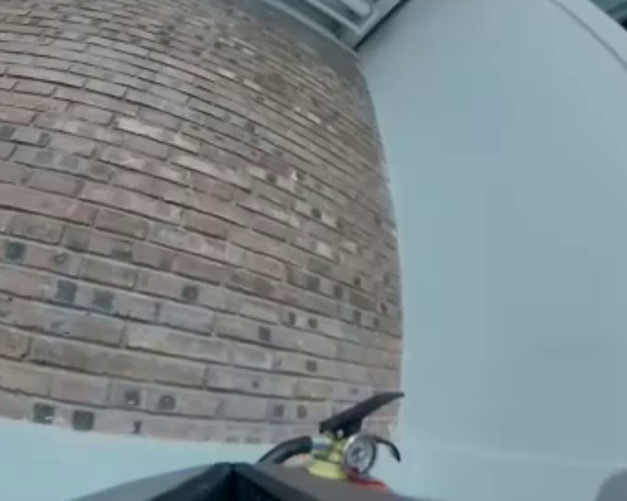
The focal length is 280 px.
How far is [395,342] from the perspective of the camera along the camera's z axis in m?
0.944

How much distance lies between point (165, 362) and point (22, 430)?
29.8cm

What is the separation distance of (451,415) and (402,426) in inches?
6.73

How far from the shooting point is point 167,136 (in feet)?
2.089

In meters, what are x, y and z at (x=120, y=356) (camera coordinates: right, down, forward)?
(-0.340, 0.181, 0.384)

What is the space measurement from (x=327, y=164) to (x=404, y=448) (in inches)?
38.55

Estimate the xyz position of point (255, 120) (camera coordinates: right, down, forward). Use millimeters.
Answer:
(-159, -416, 872)

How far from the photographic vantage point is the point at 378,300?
949 millimetres

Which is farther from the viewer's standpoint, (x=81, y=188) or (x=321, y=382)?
(x=321, y=382)

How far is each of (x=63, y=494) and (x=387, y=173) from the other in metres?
1.505

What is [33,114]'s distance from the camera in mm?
426

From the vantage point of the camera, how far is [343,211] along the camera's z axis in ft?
3.210

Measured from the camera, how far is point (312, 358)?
683 mm

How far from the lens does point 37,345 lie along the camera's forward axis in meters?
0.291

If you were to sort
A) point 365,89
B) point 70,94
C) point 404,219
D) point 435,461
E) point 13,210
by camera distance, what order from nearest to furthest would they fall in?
point 13,210, point 70,94, point 435,461, point 404,219, point 365,89

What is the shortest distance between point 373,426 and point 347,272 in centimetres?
47.3

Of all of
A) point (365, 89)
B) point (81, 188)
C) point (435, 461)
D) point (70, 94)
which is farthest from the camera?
point (365, 89)

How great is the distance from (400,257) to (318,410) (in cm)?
68.0

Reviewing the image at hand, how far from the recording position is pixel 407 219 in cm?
116.5

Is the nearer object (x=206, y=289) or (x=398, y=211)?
(x=206, y=289)

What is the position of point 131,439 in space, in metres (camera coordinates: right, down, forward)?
(-0.306, 0.329, 0.334)

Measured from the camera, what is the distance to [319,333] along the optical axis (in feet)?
2.389
